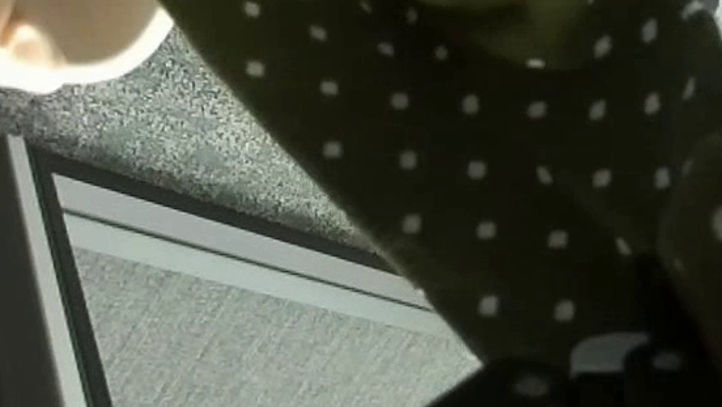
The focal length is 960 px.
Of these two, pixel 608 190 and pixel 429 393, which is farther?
pixel 429 393

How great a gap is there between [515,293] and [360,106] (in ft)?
0.152

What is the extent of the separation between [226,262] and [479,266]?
1278 millimetres

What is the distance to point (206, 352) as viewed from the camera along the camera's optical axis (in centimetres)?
151.8

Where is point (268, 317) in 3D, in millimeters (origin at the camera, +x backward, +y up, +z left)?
(-1525, -174, 135)

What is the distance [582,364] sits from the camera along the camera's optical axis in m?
0.134

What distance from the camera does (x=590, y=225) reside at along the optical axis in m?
0.165

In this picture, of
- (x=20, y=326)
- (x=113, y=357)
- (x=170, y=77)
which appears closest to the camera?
(x=20, y=326)

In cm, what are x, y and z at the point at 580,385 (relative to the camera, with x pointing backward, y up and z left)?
(-12.6, -2.5, -2.9)

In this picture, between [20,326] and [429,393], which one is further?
[429,393]

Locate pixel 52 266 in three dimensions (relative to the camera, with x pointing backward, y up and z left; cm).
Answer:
(-103.4, -6.2, 30.1)

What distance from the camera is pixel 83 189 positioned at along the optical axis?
1.255 meters

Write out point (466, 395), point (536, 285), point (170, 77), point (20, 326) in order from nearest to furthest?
point (466, 395) < point (536, 285) < point (20, 326) < point (170, 77)

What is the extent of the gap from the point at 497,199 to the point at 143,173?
118.3 cm

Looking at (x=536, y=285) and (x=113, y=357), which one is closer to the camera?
(x=536, y=285)

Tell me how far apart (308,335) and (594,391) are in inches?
58.18

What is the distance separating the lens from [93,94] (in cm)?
121.9

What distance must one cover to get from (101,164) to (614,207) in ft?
3.869

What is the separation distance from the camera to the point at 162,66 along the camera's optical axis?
4.014 ft

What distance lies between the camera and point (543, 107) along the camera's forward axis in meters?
0.175

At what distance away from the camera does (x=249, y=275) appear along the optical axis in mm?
1459

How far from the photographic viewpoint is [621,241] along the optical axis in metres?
0.162

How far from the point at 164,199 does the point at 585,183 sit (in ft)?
3.915
